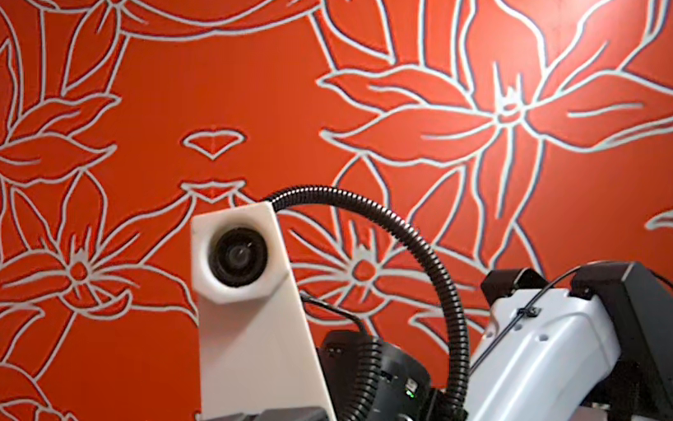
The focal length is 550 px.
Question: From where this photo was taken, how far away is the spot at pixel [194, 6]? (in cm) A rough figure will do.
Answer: 82 centimeters

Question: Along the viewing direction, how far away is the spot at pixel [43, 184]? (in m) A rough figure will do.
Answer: 0.78 meters

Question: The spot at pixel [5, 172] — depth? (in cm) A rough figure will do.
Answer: 78 centimeters

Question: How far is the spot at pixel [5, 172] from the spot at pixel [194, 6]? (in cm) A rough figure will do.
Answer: 37 centimeters

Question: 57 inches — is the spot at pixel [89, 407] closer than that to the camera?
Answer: Yes

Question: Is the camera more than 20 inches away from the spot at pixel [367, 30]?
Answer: Yes

